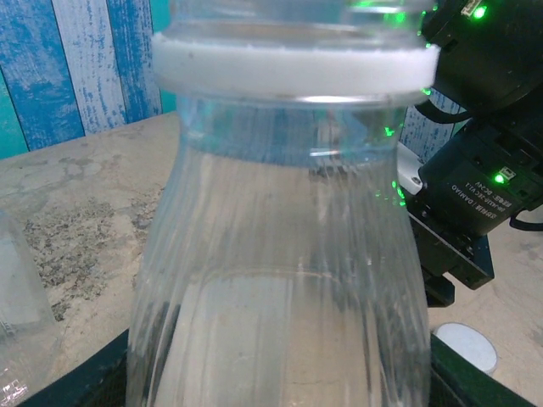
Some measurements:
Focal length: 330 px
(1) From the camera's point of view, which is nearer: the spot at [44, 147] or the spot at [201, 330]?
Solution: The spot at [201, 330].
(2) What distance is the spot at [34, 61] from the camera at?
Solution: 48.7 centimeters.
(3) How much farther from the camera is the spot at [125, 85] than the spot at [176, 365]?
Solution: 57.1 centimeters.
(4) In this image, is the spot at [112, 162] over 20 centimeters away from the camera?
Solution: Yes.
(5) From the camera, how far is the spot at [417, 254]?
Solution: 18.7 centimeters.
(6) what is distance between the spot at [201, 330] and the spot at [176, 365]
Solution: 0.8 centimeters.
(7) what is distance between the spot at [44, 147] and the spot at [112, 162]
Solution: 14.9 centimeters.
